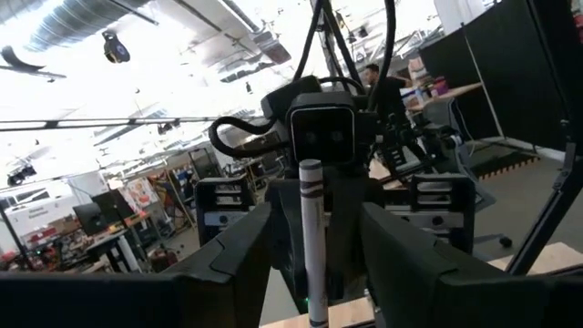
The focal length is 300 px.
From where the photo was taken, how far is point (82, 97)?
13.768ft

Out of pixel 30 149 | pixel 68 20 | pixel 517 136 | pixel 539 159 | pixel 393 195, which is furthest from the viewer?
pixel 30 149

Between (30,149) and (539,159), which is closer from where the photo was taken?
(539,159)

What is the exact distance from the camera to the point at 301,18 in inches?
185.22

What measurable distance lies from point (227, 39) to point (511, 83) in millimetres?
3998

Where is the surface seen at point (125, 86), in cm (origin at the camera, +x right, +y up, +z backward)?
(-260.9, 124.7, -454.4)

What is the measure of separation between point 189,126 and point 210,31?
171.3 centimetres

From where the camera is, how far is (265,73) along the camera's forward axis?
5.561 meters

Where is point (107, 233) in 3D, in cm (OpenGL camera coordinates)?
(-255.5, -92.7, -403.1)

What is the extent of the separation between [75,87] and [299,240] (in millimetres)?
5100

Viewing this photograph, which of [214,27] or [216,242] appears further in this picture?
[214,27]

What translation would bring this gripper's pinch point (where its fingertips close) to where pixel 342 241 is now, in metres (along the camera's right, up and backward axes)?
(0.013, -0.017, -0.030)

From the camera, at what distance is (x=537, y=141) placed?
3.354 m

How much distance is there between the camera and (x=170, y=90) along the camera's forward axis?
503.3 cm

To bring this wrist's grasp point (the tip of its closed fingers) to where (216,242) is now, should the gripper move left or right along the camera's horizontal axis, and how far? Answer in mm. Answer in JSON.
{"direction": "left", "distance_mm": 29}

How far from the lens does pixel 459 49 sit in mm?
3966

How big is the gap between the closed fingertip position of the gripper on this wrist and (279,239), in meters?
0.081

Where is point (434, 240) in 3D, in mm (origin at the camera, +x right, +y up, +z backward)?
(36, -19, -75)

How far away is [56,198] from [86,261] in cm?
122.7

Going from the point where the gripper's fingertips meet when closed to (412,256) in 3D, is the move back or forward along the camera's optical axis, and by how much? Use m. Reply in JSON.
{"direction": "back", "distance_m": 0.041}

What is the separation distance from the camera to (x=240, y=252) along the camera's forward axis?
6.7 centimetres

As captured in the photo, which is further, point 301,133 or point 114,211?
point 114,211

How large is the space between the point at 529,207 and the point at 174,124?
16.616 feet

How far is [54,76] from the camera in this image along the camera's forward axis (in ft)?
12.171

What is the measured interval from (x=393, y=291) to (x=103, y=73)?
5.020 m

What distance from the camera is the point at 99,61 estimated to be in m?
3.879

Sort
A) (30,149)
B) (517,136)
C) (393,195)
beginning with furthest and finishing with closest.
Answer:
(30,149) > (517,136) > (393,195)
